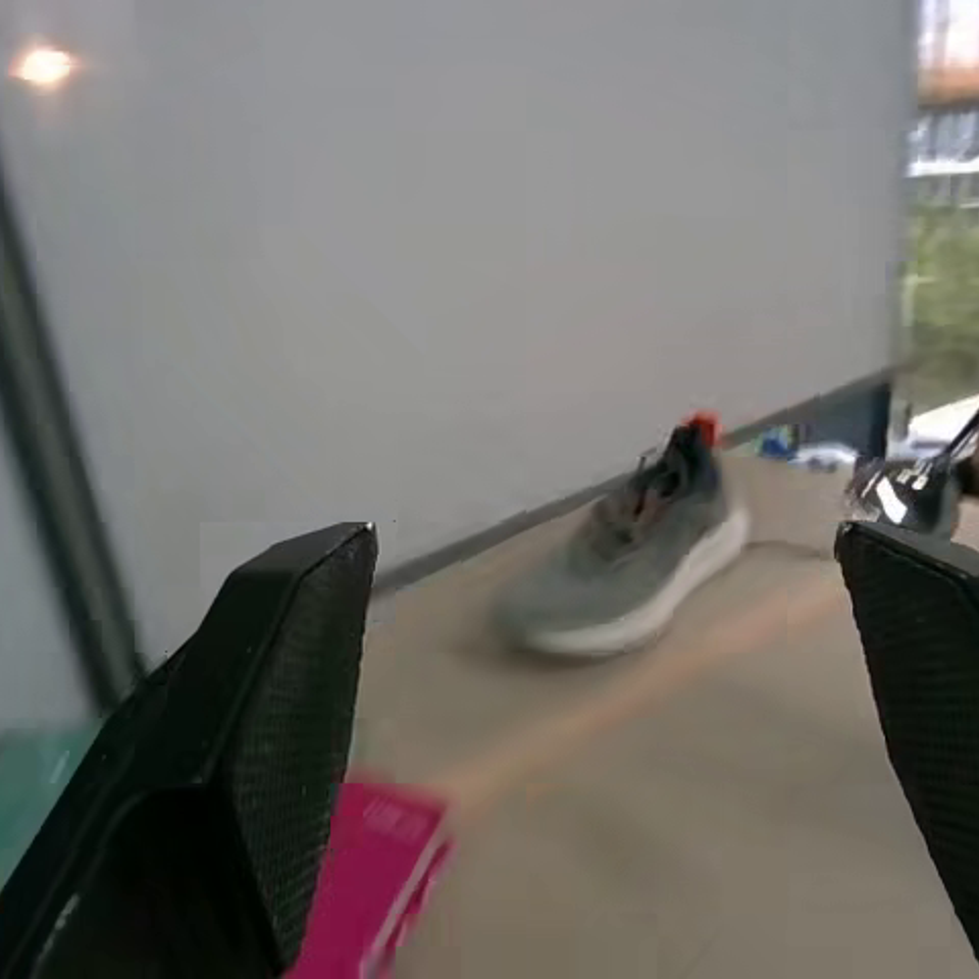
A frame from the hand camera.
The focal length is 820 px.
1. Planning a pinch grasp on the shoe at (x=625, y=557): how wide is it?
Roughly 99 millimetres.
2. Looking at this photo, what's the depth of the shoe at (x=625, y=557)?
Roughly 604 millimetres.
